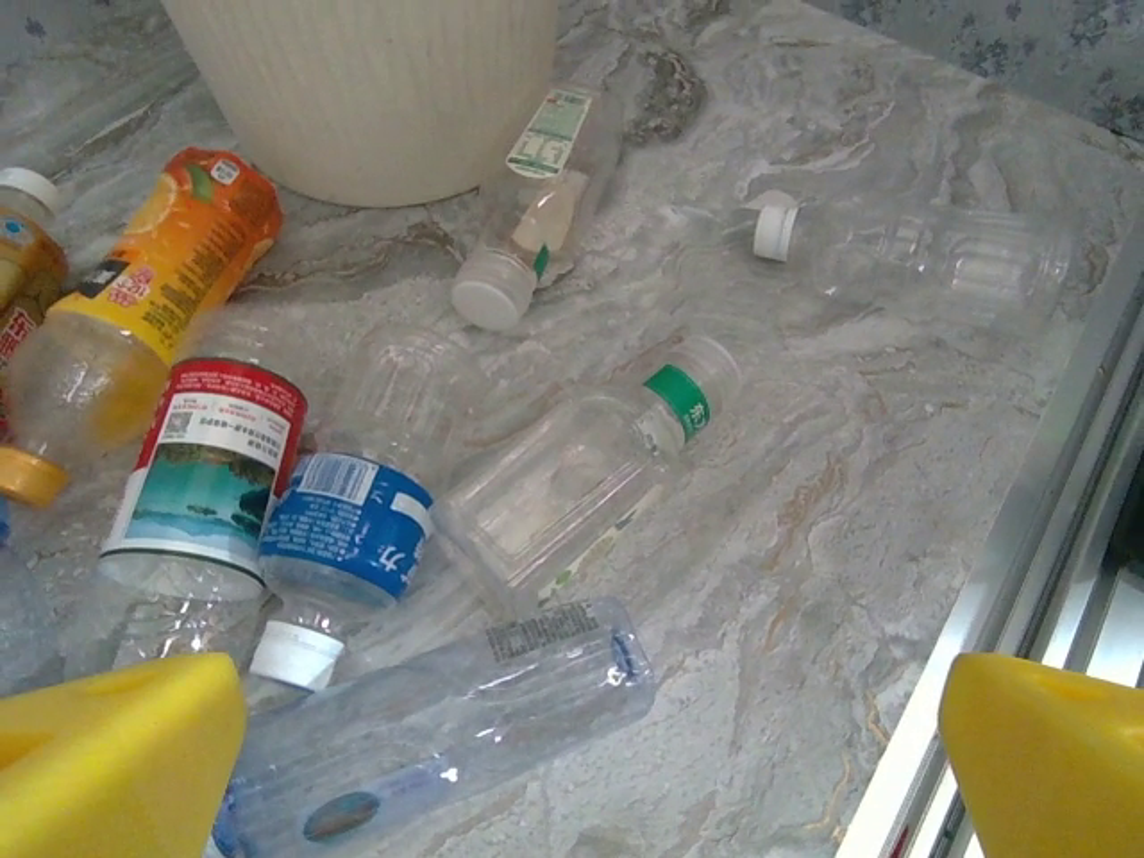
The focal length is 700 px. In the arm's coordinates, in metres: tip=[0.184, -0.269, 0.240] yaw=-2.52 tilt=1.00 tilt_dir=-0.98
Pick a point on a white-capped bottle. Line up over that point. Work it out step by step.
White-capped bottle: at (531, 215)
Spot straight below the gripper: (571, 807)
Gap right in the image ≈ -0.025 m
Gap up in the image ≈ 0.278 m
Image right, in the arm's axes = (cos(yaw), sin(yaw)) = (cos(-2.52), sin(-2.52)) = (-0.813, -0.582)
Image up, in the arm's axes = (-sin(yaw), cos(yaw)) = (0.582, -0.813)
Move = gap right × image right + gap up × image up = -0.025 × (-0.813, -0.582) + 0.278 × (0.582, -0.813) = (0.182, -0.211) m
New position = tip + move = (0.184, -0.269) + (0.182, -0.211) = (0.366, -0.480) m
Length of the move = √(0.182² + (-0.211)²) = 0.279 m
Already lined up (within 0.02 m)? 0.279 ≥ 0.02, so no
